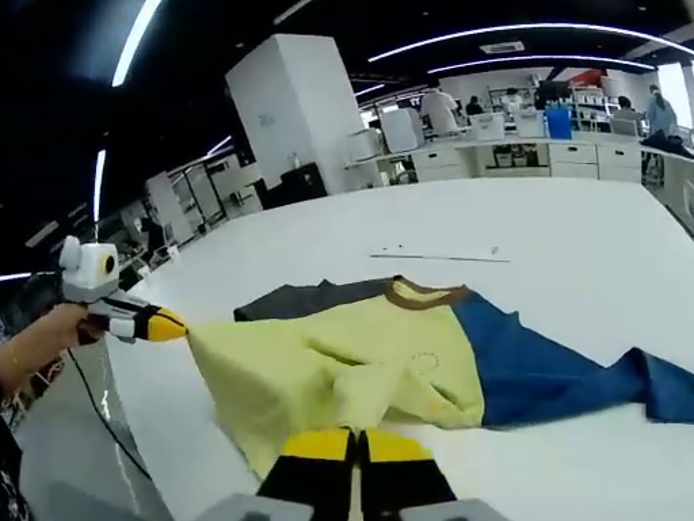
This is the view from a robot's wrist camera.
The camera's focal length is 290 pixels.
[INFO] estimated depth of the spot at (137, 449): 28 centimeters
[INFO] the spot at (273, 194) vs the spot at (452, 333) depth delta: 278 centimeters
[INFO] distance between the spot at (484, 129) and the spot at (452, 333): 217 centimeters
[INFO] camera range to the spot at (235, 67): 277 centimeters
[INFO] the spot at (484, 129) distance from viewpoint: 190 centimeters
